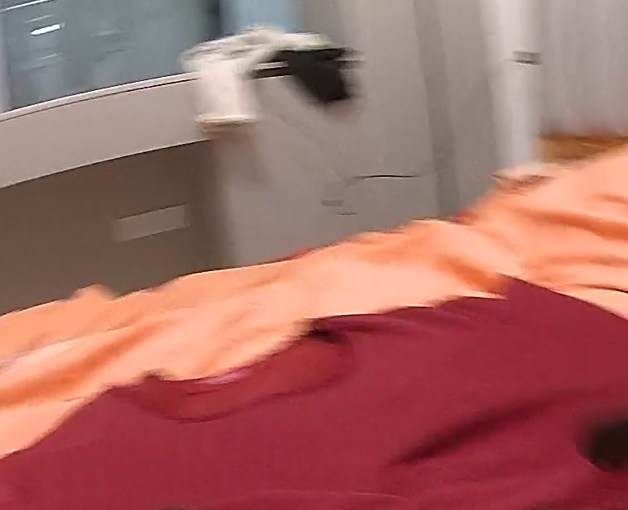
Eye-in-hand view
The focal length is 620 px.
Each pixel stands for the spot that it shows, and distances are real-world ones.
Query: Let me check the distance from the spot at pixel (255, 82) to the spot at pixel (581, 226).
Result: 1.40 meters
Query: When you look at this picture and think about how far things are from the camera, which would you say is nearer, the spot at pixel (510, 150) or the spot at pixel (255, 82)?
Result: The spot at pixel (255, 82)
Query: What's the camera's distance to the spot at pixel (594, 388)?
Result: 0.36 meters
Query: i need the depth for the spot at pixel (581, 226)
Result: 0.66 meters
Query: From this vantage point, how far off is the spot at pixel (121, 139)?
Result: 1.77 meters
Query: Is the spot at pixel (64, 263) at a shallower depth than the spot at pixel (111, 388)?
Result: No
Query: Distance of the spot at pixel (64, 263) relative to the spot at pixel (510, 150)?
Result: 1.72 meters
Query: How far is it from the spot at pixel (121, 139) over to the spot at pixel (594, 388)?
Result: 1.65 meters
